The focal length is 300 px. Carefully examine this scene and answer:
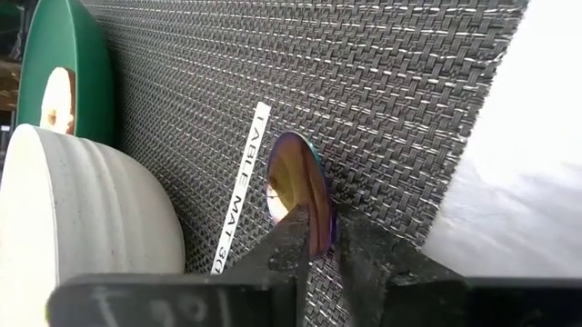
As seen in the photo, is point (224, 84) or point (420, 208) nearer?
point (420, 208)

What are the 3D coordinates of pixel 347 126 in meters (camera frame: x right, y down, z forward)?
(0.021, -0.015, 0.115)

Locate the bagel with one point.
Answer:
(56, 104)

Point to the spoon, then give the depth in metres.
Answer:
(300, 186), 0.108 metres

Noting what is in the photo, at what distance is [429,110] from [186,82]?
0.16 meters

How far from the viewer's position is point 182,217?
19.4 centimetres

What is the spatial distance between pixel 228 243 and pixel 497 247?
0.12m

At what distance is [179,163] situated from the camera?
0.20 m

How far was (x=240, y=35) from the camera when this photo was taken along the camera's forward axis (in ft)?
0.53

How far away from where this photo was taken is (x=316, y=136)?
12.5 cm

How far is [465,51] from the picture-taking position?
0.09m

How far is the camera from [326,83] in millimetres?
122

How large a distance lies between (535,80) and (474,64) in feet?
0.05

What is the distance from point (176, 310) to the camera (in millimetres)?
35

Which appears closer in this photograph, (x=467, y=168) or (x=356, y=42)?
(x=467, y=168)

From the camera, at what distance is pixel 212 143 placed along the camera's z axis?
0.575 ft

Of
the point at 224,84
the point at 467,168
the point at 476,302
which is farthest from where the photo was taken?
the point at 224,84

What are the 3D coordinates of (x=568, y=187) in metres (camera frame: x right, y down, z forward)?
(0.069, 0.006, 0.073)

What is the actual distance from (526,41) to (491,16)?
12 millimetres
